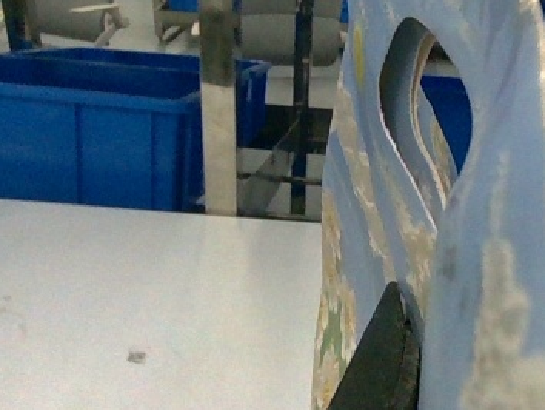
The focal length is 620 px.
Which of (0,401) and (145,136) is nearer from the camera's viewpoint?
(0,401)

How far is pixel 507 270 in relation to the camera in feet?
0.205

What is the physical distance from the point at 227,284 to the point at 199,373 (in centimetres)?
12.8

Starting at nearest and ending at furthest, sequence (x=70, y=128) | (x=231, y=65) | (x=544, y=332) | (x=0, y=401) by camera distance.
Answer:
(x=544, y=332) → (x=0, y=401) → (x=231, y=65) → (x=70, y=128)

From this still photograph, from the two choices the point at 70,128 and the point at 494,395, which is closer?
the point at 494,395

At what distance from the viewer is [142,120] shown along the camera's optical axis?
81.6 cm

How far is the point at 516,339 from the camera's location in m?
0.059

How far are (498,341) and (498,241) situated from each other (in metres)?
0.011

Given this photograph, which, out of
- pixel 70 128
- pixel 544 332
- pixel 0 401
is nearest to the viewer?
pixel 544 332

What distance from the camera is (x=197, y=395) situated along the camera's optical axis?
529 mm

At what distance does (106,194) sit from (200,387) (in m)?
0.403

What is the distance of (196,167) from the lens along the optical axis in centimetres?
87.1

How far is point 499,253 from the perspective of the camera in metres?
0.064

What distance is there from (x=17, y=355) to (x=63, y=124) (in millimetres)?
352

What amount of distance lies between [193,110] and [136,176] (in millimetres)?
120

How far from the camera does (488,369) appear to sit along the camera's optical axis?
61mm

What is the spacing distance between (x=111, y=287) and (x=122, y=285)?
11 millimetres

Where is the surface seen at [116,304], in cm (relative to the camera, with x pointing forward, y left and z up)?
(63.7, 14.8, -9.6)

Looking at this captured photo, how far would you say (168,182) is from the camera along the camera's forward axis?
842 mm

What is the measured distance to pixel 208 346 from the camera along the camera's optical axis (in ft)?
1.900

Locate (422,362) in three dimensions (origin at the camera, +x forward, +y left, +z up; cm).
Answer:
(7.7, -1.9, -2.0)

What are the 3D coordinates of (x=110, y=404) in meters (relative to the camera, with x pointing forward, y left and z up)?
(0.527, 0.126, -0.158)
